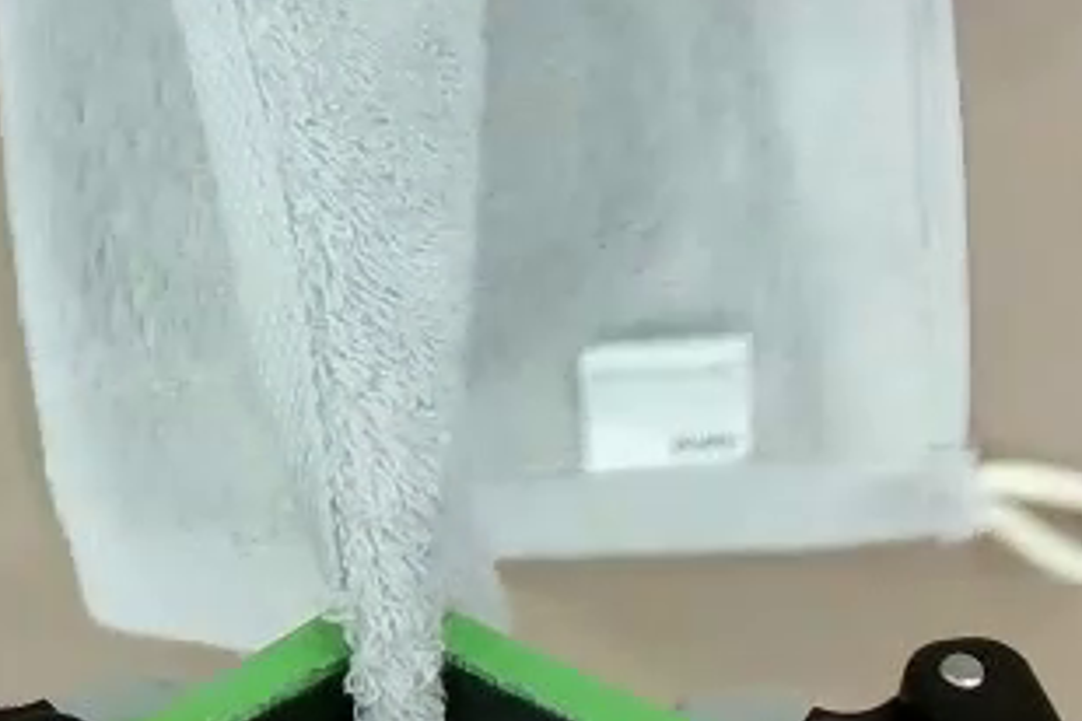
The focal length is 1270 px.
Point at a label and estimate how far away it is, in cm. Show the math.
Position in the image: (667, 404)
Edges: (579, 402), (751, 402)
Apparent size = 751 - 579 = 172 px
Actual size: about 3.2 cm
Distance = focal length * actual size / apparent size = 1270 * 3.2 / 172 = 23.6 cm
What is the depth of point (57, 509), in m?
0.255
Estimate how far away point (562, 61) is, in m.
0.229
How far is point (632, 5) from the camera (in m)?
0.226
